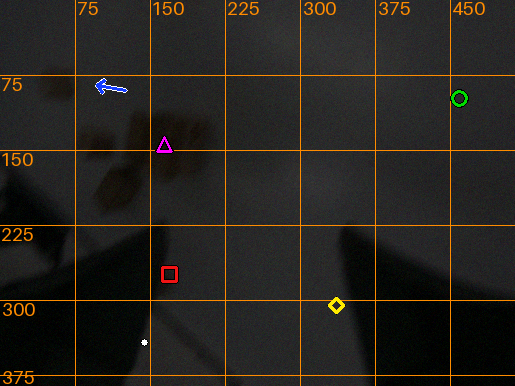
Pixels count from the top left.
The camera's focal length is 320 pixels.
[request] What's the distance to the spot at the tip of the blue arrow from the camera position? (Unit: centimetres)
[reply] Around 40.9 centimetres
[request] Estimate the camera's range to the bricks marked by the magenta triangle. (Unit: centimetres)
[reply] Around 29.5 centimetres
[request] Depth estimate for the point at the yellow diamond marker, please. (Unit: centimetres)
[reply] Around 27.8 centimetres
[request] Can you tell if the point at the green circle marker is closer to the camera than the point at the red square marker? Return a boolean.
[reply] True
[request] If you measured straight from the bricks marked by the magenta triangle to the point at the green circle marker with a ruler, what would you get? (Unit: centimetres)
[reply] Around 23.9 centimetres
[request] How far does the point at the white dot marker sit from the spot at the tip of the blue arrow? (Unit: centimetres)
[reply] Around 35.3 centimetres
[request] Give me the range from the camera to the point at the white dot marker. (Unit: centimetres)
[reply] Around 43.4 centimetres
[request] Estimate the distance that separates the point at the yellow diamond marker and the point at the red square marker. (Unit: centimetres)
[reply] Around 21.5 centimetres
